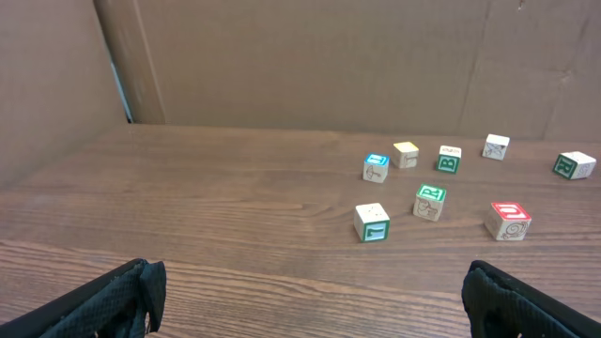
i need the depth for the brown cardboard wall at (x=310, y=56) I'd say 0.592 m.
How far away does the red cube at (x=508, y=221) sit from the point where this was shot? Estimated at 0.326 m.
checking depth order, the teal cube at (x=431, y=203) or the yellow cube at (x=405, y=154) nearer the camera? The teal cube is nearer.
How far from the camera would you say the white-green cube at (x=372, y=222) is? Maybe 0.333 m.
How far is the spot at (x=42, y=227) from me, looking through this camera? That's 0.386 m.
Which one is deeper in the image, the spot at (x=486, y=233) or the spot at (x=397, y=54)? My answer is the spot at (x=397, y=54).
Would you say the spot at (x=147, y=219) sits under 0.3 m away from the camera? nope
